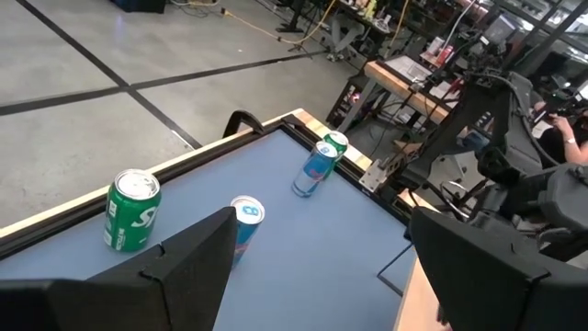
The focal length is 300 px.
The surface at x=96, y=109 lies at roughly 168.4 centimeters from the camera.
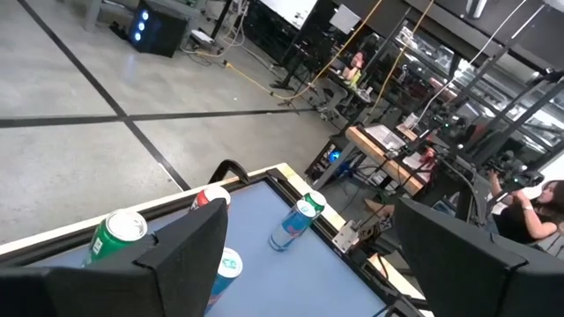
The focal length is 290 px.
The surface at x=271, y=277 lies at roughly 63.0 centimeters from the camera.
